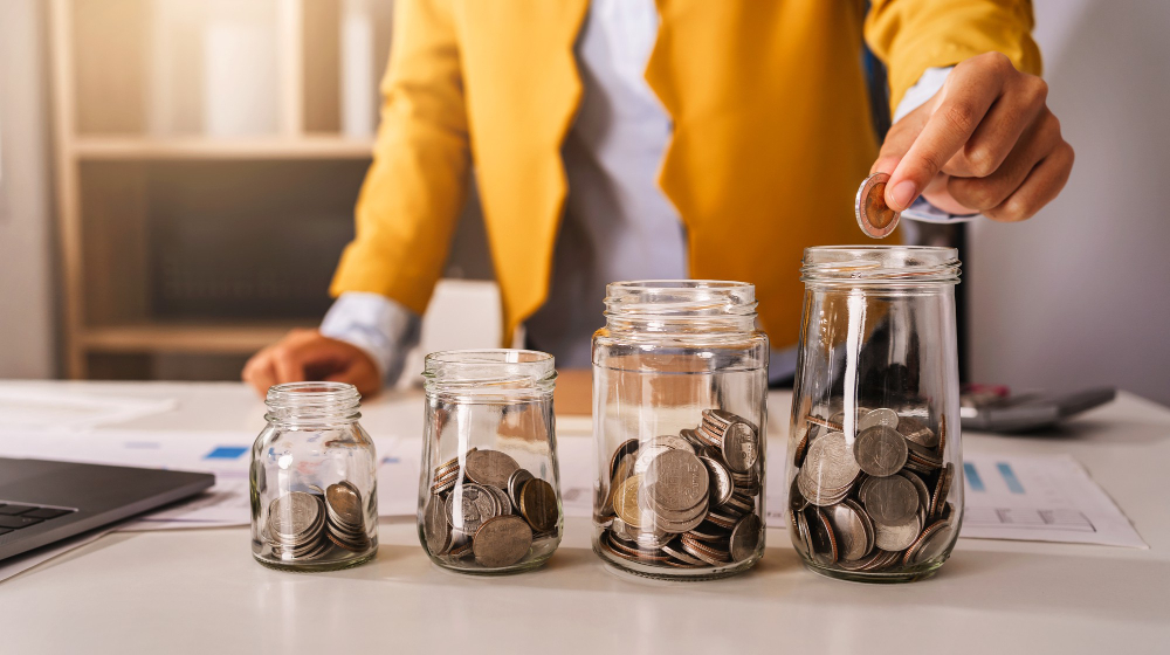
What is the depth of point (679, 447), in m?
0.472
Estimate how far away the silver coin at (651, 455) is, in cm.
46.0
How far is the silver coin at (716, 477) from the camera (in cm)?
45.2
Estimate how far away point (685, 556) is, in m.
0.468
